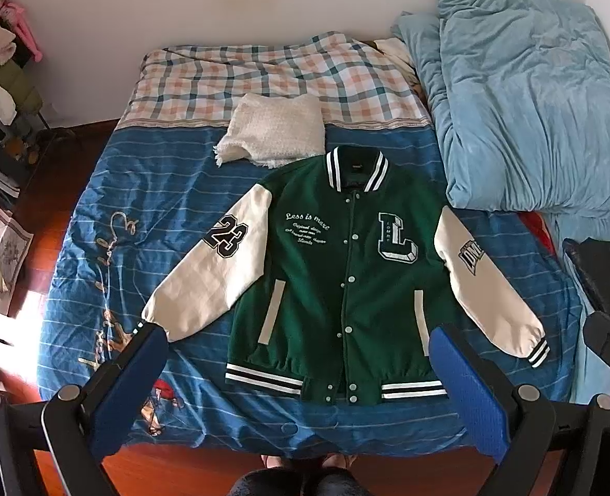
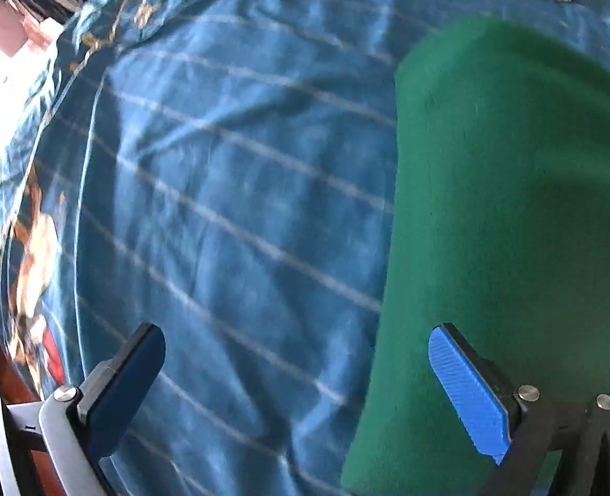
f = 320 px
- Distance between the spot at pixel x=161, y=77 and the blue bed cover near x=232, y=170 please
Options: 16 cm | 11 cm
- 16 cm
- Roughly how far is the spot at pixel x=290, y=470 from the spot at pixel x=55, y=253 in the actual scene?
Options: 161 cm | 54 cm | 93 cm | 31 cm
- 31 cm
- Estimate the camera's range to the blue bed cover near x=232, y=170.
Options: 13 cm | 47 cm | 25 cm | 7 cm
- 25 cm
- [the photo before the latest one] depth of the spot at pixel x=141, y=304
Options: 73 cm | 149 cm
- 73 cm
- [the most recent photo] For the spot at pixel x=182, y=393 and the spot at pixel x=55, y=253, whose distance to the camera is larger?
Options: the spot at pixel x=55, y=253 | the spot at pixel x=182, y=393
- the spot at pixel x=55, y=253
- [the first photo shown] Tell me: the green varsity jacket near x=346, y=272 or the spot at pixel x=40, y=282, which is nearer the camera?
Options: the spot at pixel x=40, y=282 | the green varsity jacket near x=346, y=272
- the green varsity jacket near x=346, y=272
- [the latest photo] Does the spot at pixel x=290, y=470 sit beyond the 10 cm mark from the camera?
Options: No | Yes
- Yes
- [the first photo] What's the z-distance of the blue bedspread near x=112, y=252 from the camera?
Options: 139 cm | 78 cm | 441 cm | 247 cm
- 78 cm
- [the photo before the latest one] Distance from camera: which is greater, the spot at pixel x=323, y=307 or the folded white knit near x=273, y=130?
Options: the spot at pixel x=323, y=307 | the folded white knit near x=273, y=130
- the folded white knit near x=273, y=130
